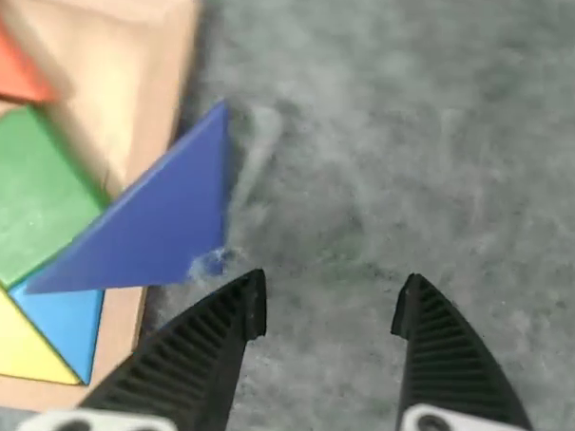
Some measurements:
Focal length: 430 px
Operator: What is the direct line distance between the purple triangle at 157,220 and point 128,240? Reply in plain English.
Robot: Just about 0.4 inches.
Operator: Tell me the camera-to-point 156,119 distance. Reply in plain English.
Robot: Its depth is about 4.7 inches.
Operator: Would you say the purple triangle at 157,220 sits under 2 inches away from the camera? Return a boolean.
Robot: False
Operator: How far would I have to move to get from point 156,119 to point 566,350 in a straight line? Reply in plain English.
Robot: Around 6.2 inches, point to point.
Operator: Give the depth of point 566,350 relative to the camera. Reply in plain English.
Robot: Looks like 5.9 inches.
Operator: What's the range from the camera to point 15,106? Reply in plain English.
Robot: 4.4 inches or so.
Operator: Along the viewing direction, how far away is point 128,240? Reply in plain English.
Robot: It's about 4.6 inches away.
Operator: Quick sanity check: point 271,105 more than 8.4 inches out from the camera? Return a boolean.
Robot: False
